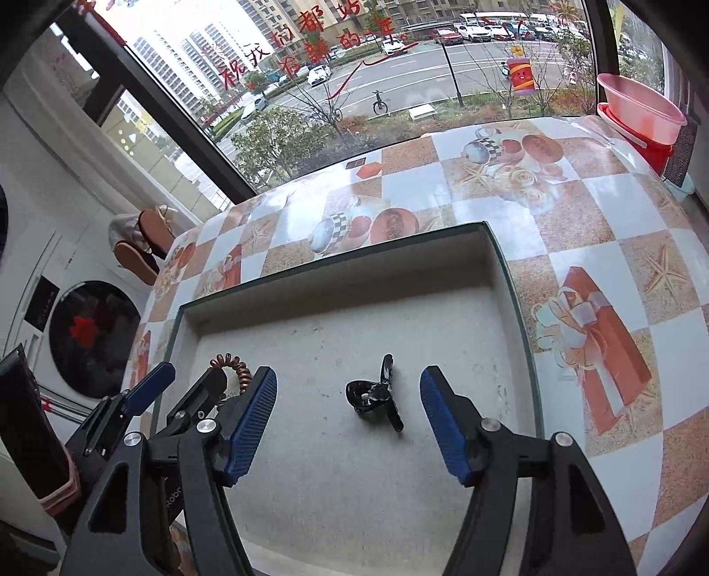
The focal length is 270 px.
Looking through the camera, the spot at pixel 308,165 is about one hundred eight centimetres away.
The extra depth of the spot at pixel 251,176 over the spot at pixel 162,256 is twenty-four centimetres.
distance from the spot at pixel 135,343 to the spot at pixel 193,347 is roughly twenty-one centimetres
